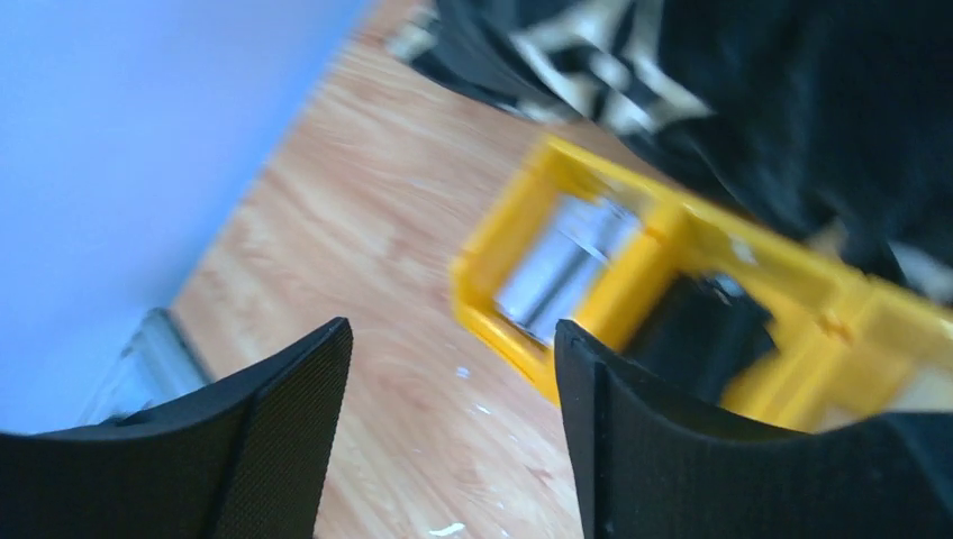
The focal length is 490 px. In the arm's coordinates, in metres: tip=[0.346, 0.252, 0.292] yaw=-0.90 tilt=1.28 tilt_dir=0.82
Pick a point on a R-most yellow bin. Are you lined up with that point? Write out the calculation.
R-most yellow bin: pixel (862, 359)
Going straight down, the gripper lands at: (624, 409)
Offset right in the picture ≈ 0.150 m
Offset up in the picture ≈ 0.018 m
Picture right, in the arm's axes = (cos(yaw), sin(yaw)) = (cos(-0.90), sin(-0.90)) = (0.622, -0.783)
Picture up, in the arm's axes = (-sin(yaw), cos(yaw)) = (0.783, 0.622)
Move = offset right × picture right + offset up × picture up = 0.150 × (0.622, -0.783) + 0.018 × (0.783, 0.622) = (0.107, -0.106) m
Goal = tip + move = (0.346, 0.252) + (0.107, -0.106) = (0.453, 0.146) m
Distance to move = √(0.107² + (-0.106)²) = 0.151 m
Lined up (within 0.02 m)? 0.151 ≥ 0.02, so no
